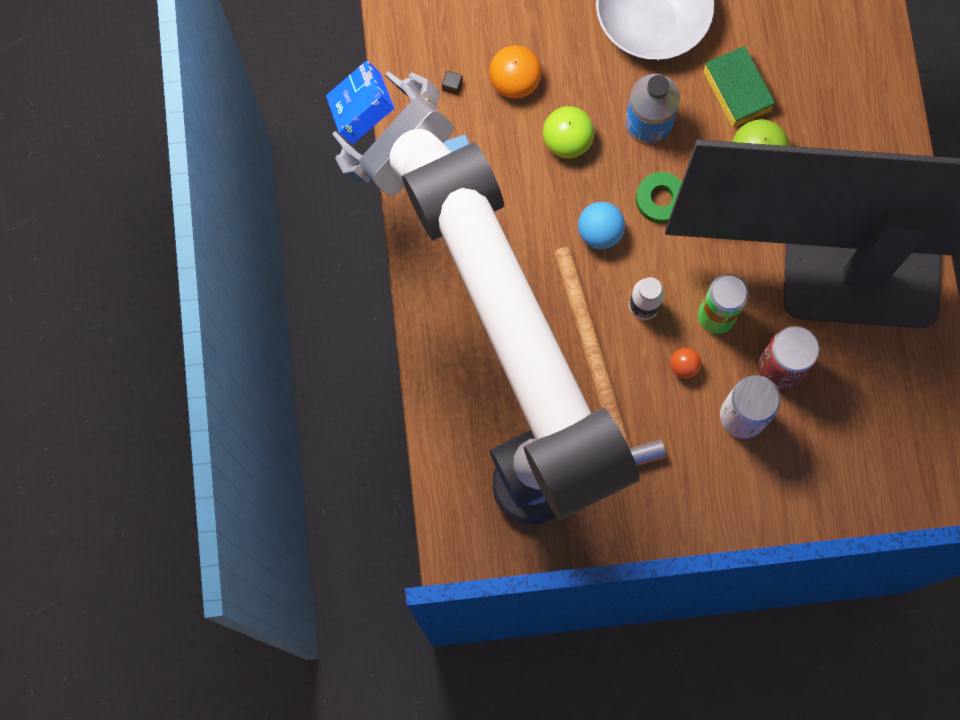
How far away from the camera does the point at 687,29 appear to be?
2.47 metres

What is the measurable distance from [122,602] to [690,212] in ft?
4.23

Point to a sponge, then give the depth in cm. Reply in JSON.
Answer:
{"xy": [739, 86], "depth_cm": 243.0}

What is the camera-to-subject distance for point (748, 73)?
2434mm

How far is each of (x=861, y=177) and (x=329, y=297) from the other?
1242mm

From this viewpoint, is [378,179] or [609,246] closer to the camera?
[378,179]

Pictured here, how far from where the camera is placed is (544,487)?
1699 mm

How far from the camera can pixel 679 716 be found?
2.86m

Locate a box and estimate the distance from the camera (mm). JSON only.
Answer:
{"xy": [360, 102], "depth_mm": 2118}

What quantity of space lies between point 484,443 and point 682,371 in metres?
0.29

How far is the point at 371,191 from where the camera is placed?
3.07 meters

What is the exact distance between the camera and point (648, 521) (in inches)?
91.61

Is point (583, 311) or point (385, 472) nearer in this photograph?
point (583, 311)

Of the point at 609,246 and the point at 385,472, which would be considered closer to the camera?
the point at 609,246

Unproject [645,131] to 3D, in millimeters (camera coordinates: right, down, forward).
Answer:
(235, -325, 2394)

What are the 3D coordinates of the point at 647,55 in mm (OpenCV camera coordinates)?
(243, -442, 2446)

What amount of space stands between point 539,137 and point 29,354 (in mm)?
1097

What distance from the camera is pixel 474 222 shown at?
6.109 ft

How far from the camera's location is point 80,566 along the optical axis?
292.4 cm
